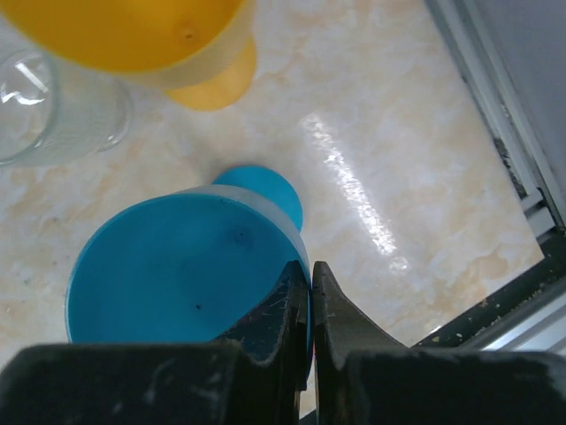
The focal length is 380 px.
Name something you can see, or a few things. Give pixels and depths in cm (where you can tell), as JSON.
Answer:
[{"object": "orange cup", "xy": [165, 36]}, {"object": "blue goblet", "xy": [179, 270], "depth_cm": 16.2}]

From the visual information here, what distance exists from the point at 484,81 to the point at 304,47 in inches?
5.98

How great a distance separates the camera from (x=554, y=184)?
329 millimetres

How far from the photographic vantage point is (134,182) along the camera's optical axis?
28.9cm

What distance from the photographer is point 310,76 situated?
28.3 centimetres

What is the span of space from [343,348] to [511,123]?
31.9 cm

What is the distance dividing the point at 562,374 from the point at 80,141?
23.6 cm

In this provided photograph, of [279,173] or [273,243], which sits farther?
[279,173]

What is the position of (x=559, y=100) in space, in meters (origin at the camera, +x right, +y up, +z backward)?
(0.232, 0.094, -0.298)

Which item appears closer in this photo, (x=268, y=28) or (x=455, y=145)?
(x=268, y=28)

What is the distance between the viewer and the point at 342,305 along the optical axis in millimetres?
97

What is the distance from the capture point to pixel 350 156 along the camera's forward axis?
0.294m

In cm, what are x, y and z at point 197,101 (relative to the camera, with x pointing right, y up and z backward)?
(-6.0, 7.9, -28.0)

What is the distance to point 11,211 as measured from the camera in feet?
0.943

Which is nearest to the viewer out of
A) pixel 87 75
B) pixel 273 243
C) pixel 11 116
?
pixel 273 243

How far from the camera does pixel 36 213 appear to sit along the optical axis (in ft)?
0.947

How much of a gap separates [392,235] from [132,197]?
0.202 meters

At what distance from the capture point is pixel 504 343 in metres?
0.327
